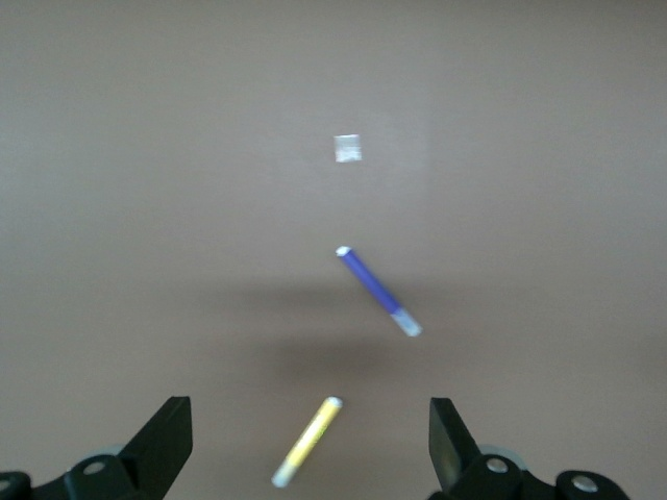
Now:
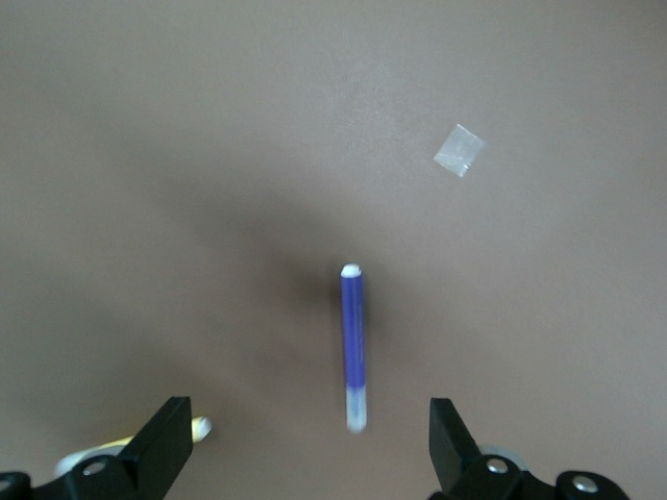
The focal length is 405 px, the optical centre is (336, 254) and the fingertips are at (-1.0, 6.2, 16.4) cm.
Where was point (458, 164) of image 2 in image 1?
[352, 155]
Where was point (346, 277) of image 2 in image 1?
[343, 256]
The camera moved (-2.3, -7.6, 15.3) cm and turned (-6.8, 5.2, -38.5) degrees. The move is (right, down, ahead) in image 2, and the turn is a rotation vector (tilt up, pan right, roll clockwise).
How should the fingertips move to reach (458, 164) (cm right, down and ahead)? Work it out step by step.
Match in image 1: (352, 155)
Lens distortion: small
Corrected for the turn = (352, 155) rotated by (6.8, -5.2, 38.5) degrees = (393, 128)
Shift in x = 393 − 458 = -65 px
Pixels from centre = 393 − 336 = 57 px
Depth = (focal length × move right − pixels from centre × move ahead) / shift = (405 × (-2.3) − 57 × 15.3) / (-65) = (-931.5 − 872.1) / (-65) = -1803.6 / (-65) = 27.7 cm
Right of the camera = (x − centre x) × depth / focal length = (458 − 336) × 27.7 / 405 = 8.3 cm
Down from the camera = (y − centre y) × depth / focal length = (164 − 254) × 27.7 / 405 = -6.2 cm
Offset = (right, down, depth) − fingertips = (8.3, -6.2, 27.7) − (-1.0, 6.2, 16.4) = (9.3, -12.4, 11.3) cm
Between the fingers? no
